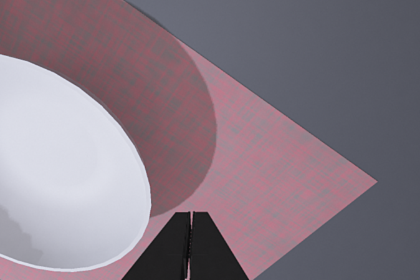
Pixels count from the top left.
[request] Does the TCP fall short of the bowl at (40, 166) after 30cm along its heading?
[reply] nope
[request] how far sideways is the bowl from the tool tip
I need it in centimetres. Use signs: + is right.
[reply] -12.0
